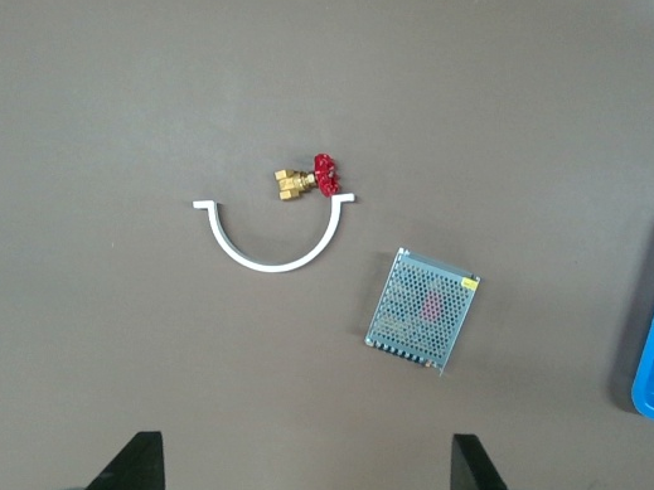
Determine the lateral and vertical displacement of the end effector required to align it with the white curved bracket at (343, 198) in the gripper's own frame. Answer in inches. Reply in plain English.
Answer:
To line the gripper up with the white curved bracket at (343, 198) in its own frame, it should move 0.6in to the right and 4.6in up.
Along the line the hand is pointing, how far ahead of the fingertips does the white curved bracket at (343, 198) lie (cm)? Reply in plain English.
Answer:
To be level with the white curved bracket at (343, 198), the gripper must still advance 43.4cm.
